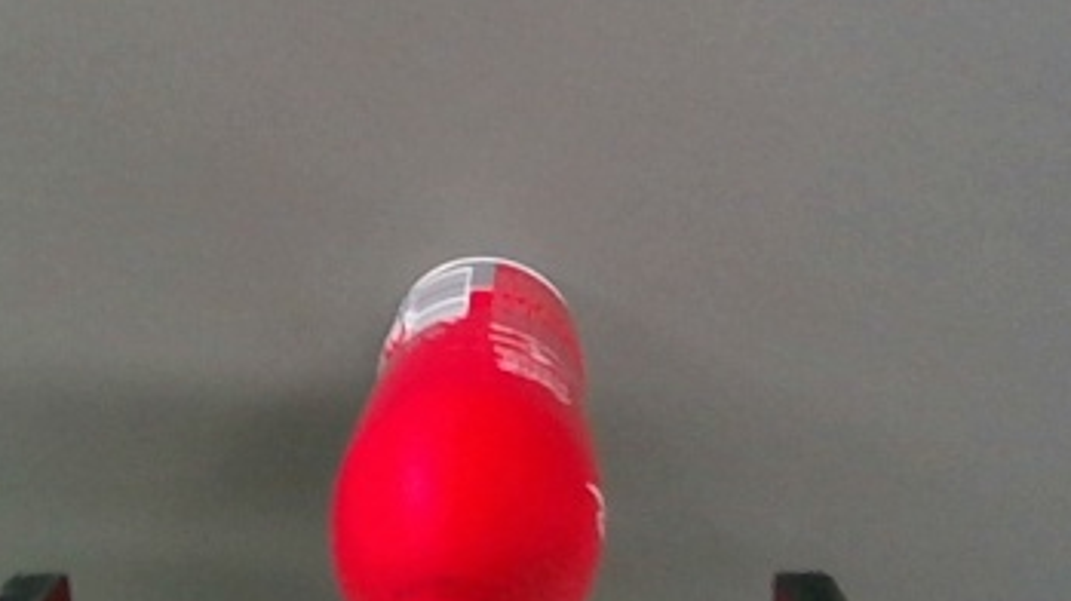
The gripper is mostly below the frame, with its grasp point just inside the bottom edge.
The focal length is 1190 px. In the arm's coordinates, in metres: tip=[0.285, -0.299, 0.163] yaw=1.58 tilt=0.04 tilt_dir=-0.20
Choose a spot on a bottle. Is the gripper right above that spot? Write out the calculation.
Bottle: at (480, 535)
Spot straight below the gripper: (434, 423)
Error right in the picture ~ 0.009 m
Error up in the picture ~ -0.009 m
Picture right, in the arm's axes = (cos(yaw), sin(yaw)) = (cos(1.58), sin(1.58)) = (-0.009, 1.000)
Picture up, in the arm's axes = (-sin(yaw), cos(yaw)) = (-1.000, -0.009)
Move = error right * picture right + error up * picture up = 0.009 * (-0.009, 1.000) + (-0.009) * (-1.000, -0.009) = (0.009, 0.009) m
Goal = tip + move = (0.285, -0.299) + (0.009, 0.009) = (0.294, -0.290) m
Distance to move = sqrt(0.009**2 + 0.009**2) = 0.013 m
Lined up (within 0.02 m)? 0.013 < 0.02, so yes
